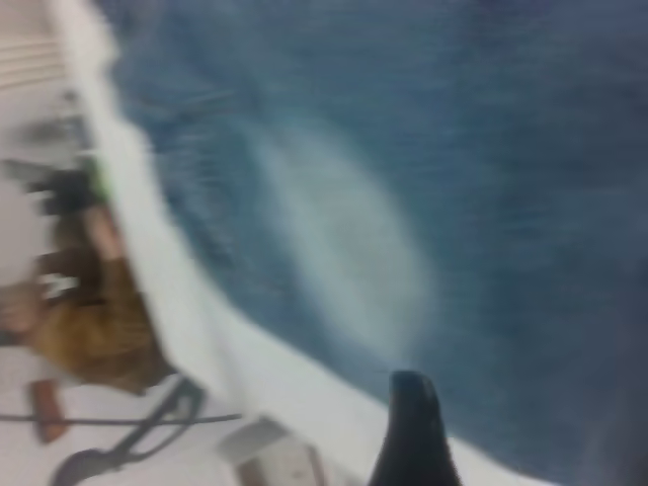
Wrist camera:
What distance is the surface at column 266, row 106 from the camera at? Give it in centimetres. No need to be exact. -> about 29 cm
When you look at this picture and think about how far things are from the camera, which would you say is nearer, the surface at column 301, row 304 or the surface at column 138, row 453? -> the surface at column 301, row 304
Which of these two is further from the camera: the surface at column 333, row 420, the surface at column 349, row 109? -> the surface at column 333, row 420
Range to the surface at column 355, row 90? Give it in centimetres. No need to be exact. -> about 23 cm
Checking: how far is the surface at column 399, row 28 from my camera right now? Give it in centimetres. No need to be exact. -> about 20 cm
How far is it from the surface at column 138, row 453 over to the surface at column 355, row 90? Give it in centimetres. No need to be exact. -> about 174 cm
